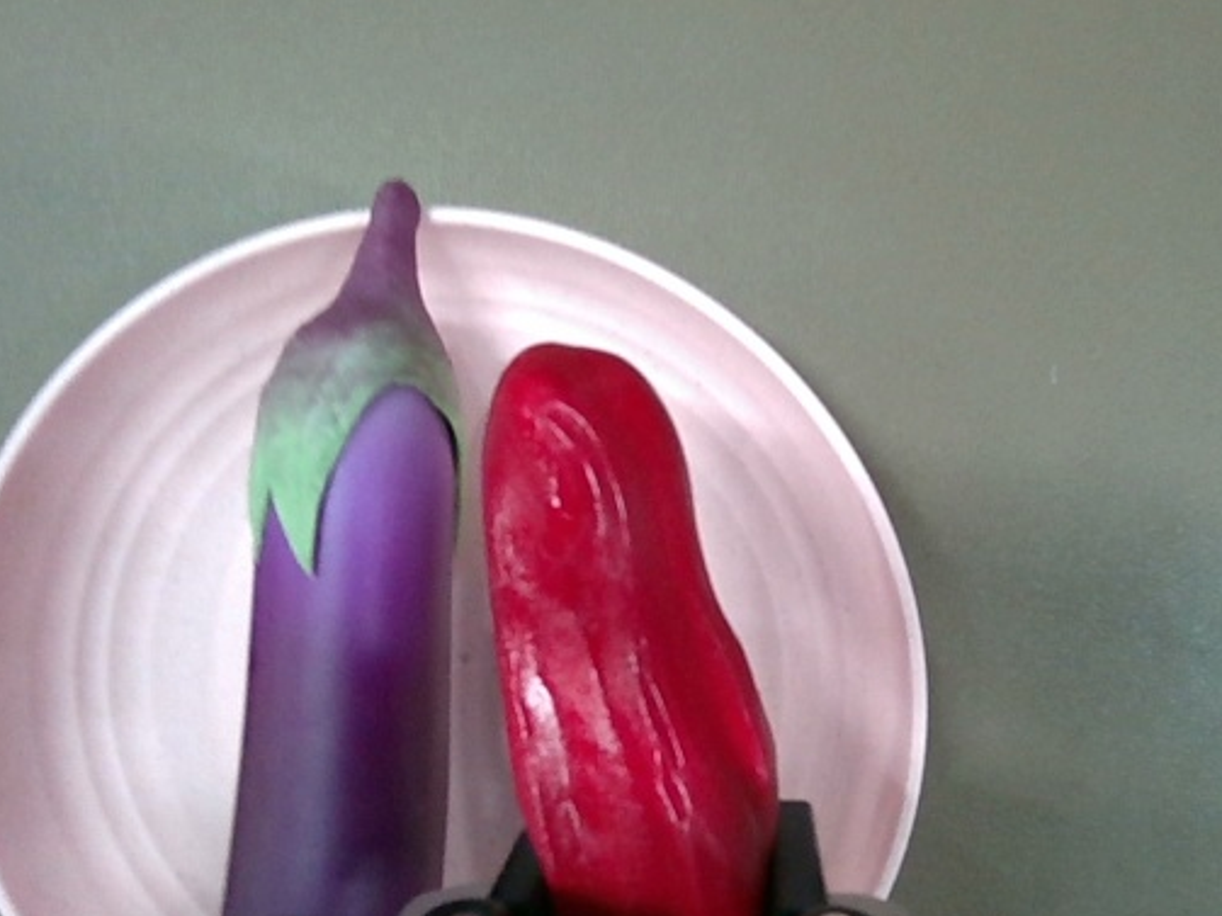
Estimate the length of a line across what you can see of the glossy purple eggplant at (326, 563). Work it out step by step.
Real span ≈ 3.3 cm
Edge pixels: (256, 559), (450, 571)
Span in pixels = √((450 - 256)² + (571 - 559)²) = 194 px
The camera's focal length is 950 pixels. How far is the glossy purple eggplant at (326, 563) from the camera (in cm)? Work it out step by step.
Distance from the camera = focal length · real span / span in pixels = 950 · 3.3 / 194 = 16.2 cm
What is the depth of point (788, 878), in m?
0.133
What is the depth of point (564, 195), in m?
0.209
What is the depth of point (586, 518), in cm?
12.0
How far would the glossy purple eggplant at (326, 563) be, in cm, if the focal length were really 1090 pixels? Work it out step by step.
Distance from the camera = focal length · real span / span in pixels = 1090 · 3.3 / 194 = 18.5 cm
